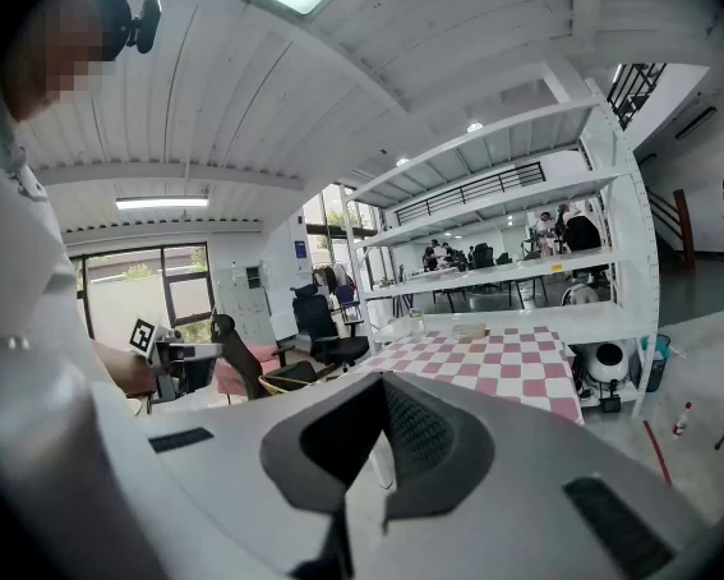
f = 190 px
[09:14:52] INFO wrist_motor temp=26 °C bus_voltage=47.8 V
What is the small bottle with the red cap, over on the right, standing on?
The floor.
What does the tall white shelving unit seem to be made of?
It seems to be made of white-painted metal.
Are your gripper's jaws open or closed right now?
I can't tell for sure, because the dark parts in front of me meet at the far end but have a gap between them.
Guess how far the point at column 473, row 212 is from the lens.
0.97 meters
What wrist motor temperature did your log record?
The log recorded a wrist motor temperature of 26 °C.
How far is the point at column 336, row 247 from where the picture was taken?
5.85 meters
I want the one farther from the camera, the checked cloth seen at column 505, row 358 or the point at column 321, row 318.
The point at column 321, row 318
